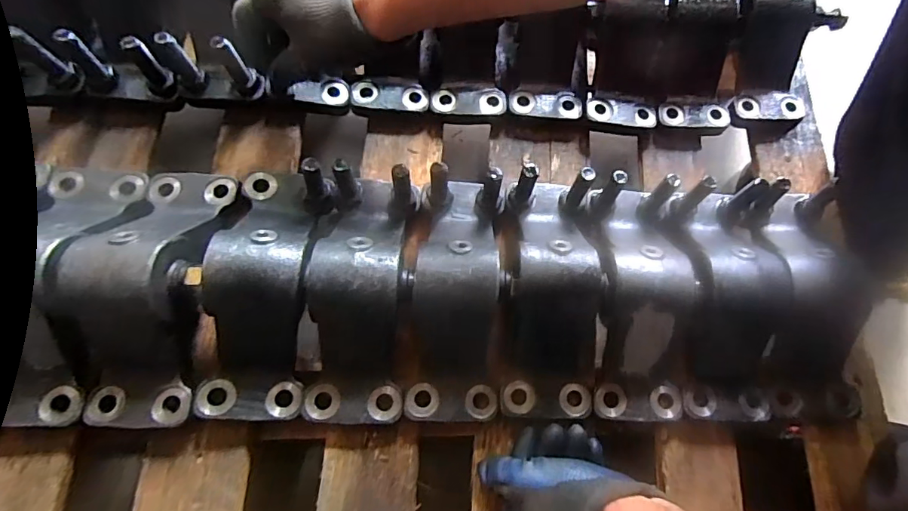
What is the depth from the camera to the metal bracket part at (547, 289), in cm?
42.4
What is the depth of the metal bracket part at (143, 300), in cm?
39.1
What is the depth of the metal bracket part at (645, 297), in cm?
43.4
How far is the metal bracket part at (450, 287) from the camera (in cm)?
41.7
